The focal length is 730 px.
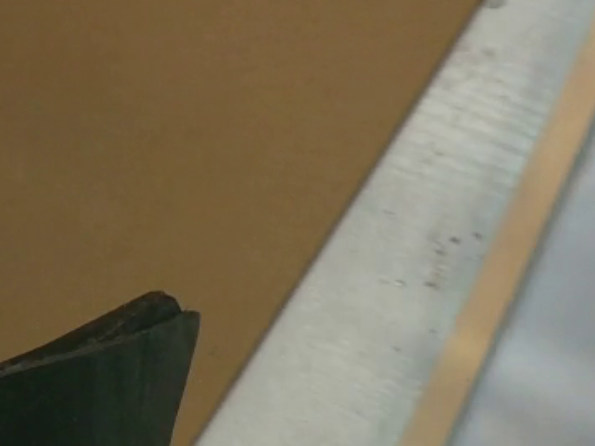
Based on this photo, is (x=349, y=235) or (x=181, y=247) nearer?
(x=349, y=235)

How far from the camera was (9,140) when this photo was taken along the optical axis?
356 millimetres

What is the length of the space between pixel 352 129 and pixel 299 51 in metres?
0.040

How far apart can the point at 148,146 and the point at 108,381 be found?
21.9cm

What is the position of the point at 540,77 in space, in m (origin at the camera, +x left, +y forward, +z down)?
(-0.090, 0.258, -0.054)

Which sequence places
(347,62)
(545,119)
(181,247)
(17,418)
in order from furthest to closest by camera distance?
(181,247) → (347,62) → (545,119) → (17,418)

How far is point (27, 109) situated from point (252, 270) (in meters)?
0.135

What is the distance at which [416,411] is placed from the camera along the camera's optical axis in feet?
0.865

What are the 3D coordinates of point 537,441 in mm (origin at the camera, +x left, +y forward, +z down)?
(-87, 253, 79)

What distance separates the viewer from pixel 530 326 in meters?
0.256

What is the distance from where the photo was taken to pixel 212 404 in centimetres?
30.7

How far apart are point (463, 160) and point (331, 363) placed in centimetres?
9.5

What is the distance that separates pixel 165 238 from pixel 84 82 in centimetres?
8.1

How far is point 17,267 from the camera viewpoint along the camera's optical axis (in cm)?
35.1

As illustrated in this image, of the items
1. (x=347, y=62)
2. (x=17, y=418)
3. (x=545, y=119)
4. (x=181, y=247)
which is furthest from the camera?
(x=181, y=247)

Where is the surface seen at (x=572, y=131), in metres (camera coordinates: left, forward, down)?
(-0.093, 0.236, -0.031)

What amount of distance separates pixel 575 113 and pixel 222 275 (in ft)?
0.508

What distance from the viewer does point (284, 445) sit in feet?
0.972

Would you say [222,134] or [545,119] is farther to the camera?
[222,134]

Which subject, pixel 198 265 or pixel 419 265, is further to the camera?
pixel 198 265

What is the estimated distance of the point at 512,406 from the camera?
258mm

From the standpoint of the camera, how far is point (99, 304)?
332mm

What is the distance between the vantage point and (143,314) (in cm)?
13.4
